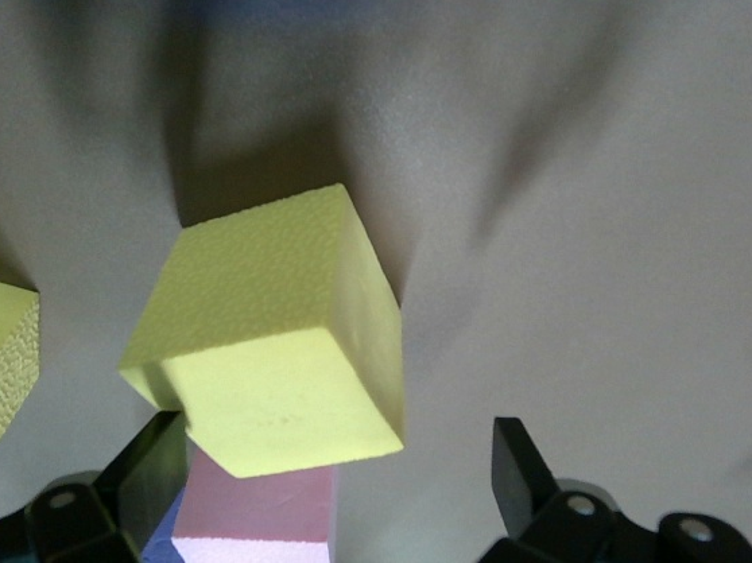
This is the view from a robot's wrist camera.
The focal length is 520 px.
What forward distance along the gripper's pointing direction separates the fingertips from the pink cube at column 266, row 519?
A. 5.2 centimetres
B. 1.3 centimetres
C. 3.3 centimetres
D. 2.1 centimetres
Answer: C.
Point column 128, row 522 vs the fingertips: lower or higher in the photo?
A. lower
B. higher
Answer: A.
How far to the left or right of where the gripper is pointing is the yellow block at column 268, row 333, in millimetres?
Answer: Left 14 millimetres.
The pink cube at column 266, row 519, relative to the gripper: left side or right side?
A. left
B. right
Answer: A.
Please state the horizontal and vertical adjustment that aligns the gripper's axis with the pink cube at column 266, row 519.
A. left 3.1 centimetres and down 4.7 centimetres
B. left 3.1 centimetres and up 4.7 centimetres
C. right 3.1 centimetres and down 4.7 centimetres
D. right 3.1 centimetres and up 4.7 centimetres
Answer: A.
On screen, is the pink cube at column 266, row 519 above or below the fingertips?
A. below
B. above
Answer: A.
